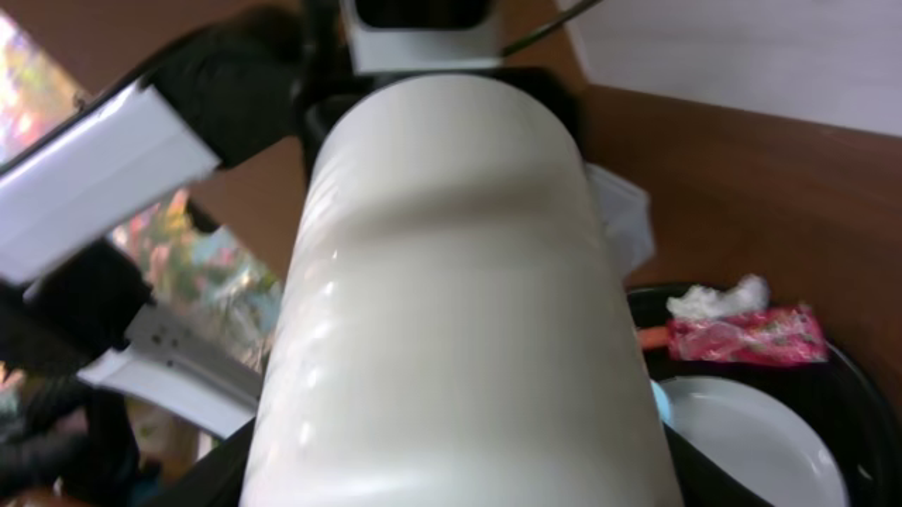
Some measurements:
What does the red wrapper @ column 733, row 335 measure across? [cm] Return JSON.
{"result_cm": 4.8}
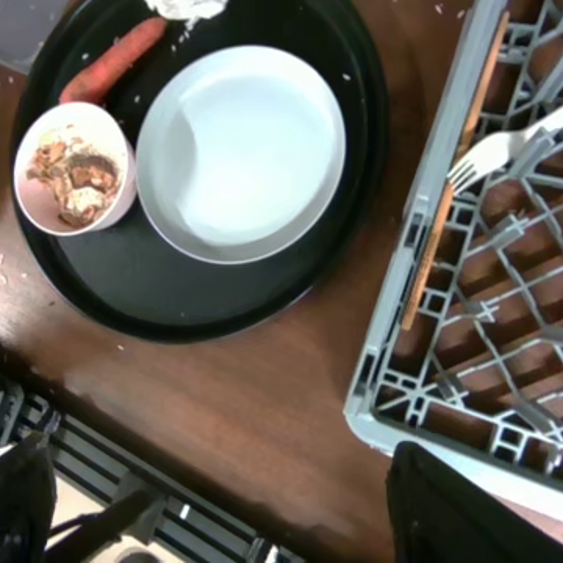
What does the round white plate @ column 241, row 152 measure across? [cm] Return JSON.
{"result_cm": 18.4}
